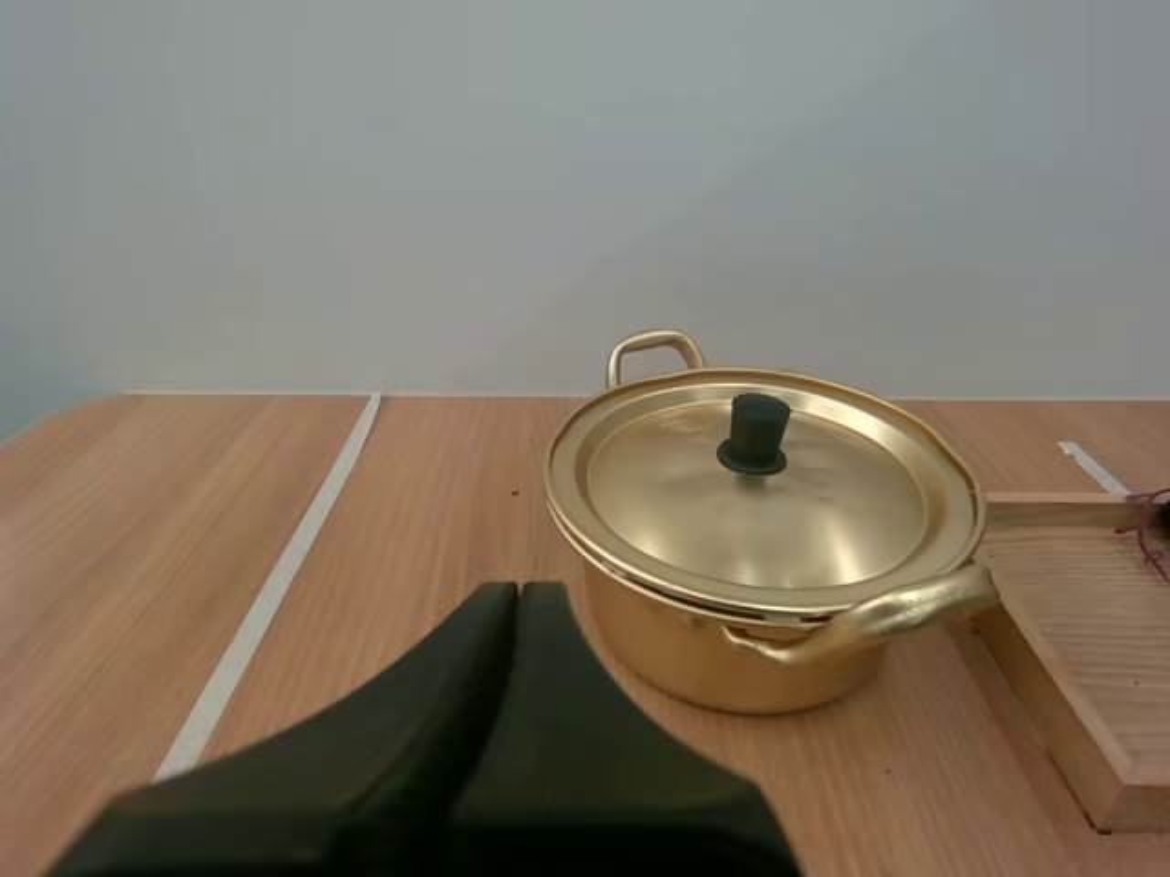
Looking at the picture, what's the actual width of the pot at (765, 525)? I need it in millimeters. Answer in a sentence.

The pot at (765, 525) has a width of 157 millimetres.

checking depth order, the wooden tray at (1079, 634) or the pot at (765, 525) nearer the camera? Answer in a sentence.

Comparing how far the wooden tray at (1079, 634) and the pot at (765, 525) are from the camera, the nearer is the pot.

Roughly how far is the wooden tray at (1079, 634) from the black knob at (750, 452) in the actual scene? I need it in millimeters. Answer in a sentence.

The black knob at (750, 452) lies at a distance from the wooden tray at (1079, 634) of about 163 millimetres.

